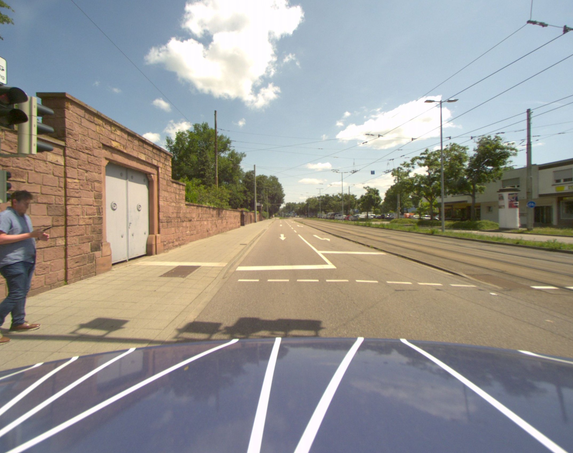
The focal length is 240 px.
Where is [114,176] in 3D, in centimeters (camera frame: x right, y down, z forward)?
(-493, -143, 673)

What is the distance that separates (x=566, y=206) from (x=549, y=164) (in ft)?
18.0

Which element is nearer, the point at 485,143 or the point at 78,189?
the point at 78,189

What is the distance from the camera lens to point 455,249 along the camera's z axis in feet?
39.1

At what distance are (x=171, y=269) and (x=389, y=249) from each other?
9.47m

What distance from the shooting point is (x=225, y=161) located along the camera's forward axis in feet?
157

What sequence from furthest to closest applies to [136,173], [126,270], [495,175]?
[495,175]
[136,173]
[126,270]

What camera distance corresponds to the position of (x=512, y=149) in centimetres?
2356

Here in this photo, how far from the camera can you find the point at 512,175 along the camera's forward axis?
101ft

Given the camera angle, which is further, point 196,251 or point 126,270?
point 196,251

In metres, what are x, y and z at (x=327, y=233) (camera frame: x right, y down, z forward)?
(3.81, 0.62, 23.40)

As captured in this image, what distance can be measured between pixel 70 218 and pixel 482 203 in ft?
156

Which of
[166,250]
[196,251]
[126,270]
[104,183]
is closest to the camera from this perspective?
[104,183]

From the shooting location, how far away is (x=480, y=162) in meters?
28.0

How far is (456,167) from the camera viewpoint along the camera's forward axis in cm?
2855

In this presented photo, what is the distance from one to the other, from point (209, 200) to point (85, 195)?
13.0 m

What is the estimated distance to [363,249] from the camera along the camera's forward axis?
39.9 feet

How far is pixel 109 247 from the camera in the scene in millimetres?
6551

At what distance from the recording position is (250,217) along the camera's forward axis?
125ft

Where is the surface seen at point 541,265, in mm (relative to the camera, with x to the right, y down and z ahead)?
(8434, 1268, 8439)

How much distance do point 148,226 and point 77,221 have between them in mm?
3319

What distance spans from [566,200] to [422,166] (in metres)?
15.0

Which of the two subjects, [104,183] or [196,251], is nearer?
[104,183]
